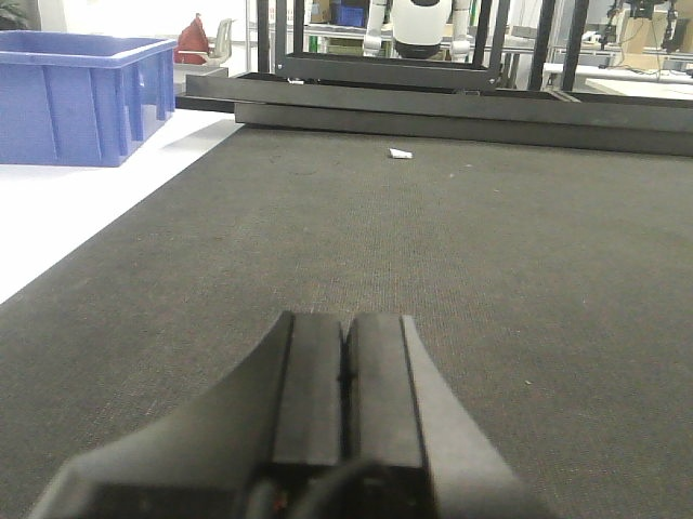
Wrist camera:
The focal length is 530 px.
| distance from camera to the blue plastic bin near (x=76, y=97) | 79 cm |
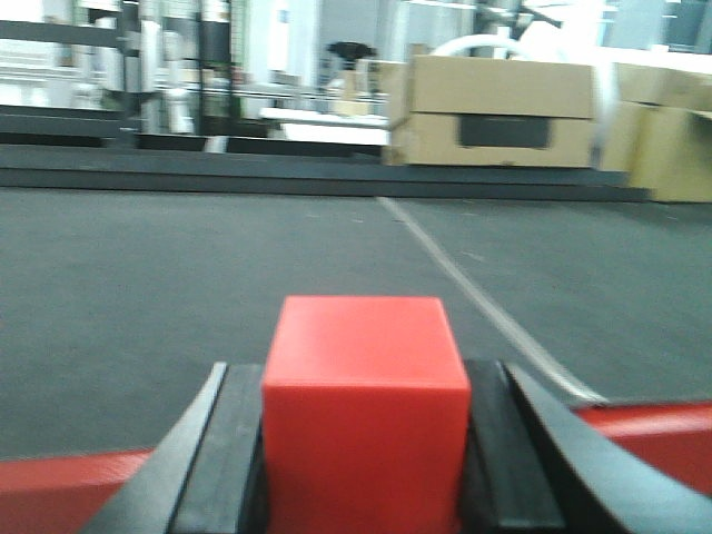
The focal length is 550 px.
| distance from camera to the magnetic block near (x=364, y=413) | 9 cm |
